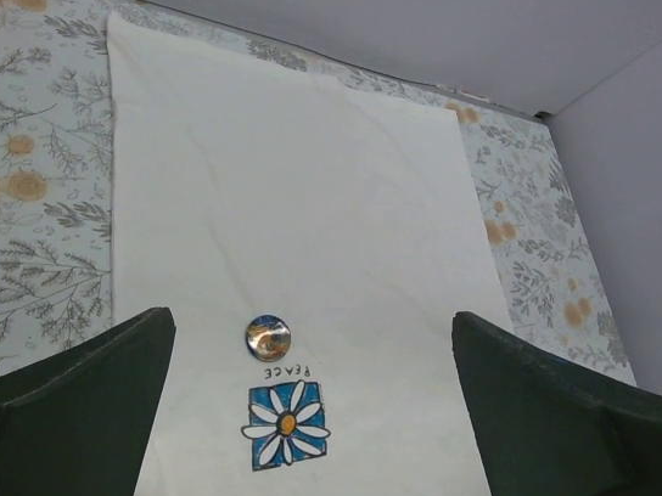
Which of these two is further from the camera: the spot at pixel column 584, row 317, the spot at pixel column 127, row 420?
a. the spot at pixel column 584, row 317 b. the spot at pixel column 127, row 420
a
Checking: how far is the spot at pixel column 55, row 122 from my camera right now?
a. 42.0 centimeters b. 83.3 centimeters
a
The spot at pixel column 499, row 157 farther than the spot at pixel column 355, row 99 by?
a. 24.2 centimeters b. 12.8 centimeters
b
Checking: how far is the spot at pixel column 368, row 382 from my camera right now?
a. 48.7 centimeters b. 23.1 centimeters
a
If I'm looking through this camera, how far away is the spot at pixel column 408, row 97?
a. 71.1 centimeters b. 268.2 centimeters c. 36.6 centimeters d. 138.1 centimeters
a
